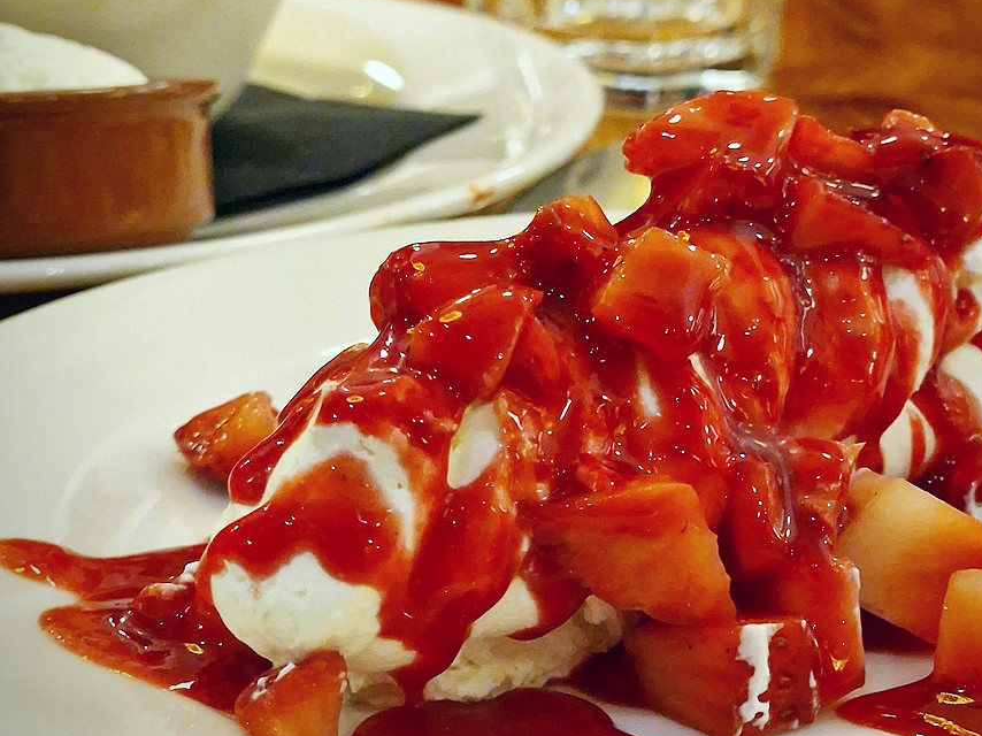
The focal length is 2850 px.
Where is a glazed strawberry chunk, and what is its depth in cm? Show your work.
Pixel: (225, 434)
Edges: (188, 461), (271, 403)
Size in pixels = √((271 - 188)² + (461 - 403)²) = 101 px
True size ≈ 1.4 cm
Depth = focal length · true size / size in pixels = 2850 · 1.4 / 101 = 39.5 cm
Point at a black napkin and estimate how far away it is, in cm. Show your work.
Pixel: (311, 145)
Edges: (212, 160), (476, 117)
Size in pixels = √((476 - 212)² + (160 - 117)²) = 267 px
True size ≈ 4.9 cm
Depth = focal length · true size / size in pixels = 2850 · 4.9 / 267 = 52.3 cm
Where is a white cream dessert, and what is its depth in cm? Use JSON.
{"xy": [639, 407], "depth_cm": 34.9}
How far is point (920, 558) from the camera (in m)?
0.361
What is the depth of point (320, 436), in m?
0.336
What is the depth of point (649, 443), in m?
0.348
